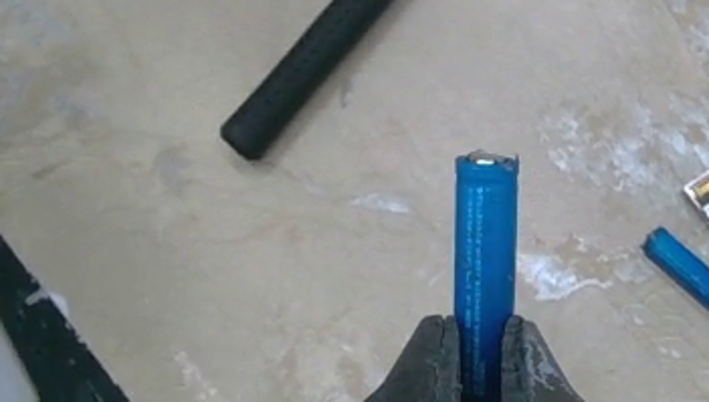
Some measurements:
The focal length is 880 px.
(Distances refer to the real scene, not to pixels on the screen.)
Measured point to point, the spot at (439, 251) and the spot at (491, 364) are 20.7 cm apart.
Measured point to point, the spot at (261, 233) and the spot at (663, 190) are 15.2 cm apart.
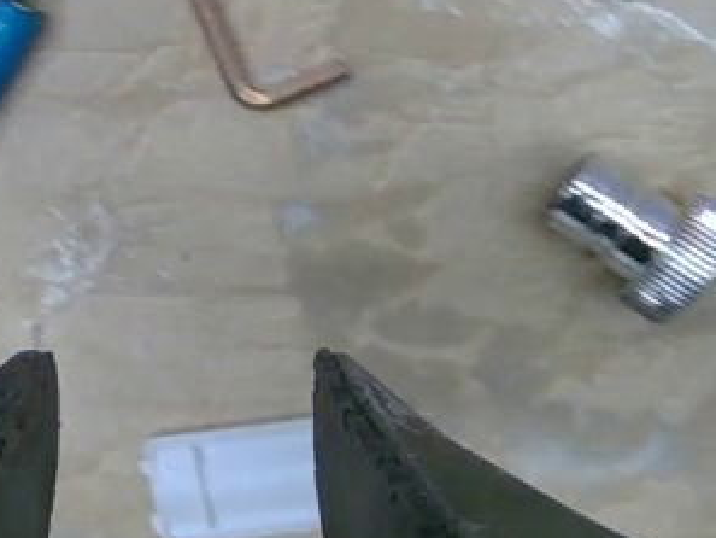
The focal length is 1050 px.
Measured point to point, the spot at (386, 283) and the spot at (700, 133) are 6.4 cm apart.
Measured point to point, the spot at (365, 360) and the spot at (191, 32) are 7.3 cm apart.
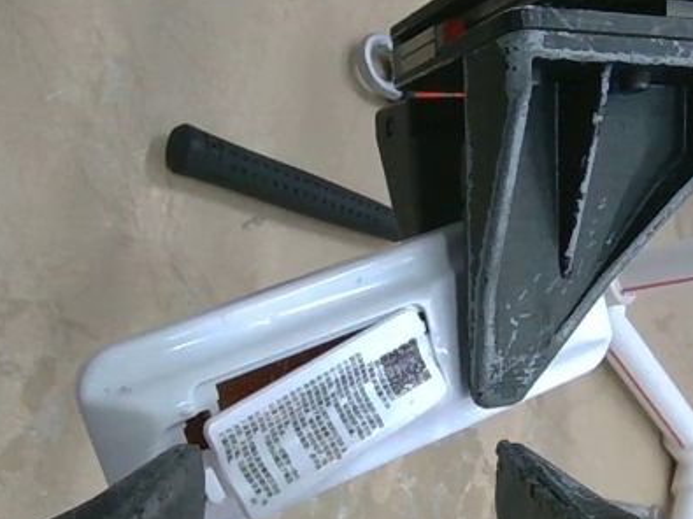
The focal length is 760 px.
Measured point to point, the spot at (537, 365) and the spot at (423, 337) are 2.9 cm apart.
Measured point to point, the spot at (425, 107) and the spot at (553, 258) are 5.4 cm apart.
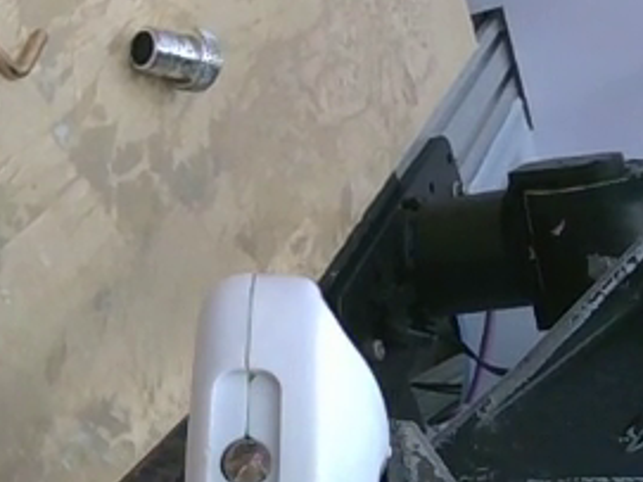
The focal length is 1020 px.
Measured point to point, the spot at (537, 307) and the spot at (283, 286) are 38.8 cm apart.
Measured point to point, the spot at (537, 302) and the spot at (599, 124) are 34.5 cm apart.
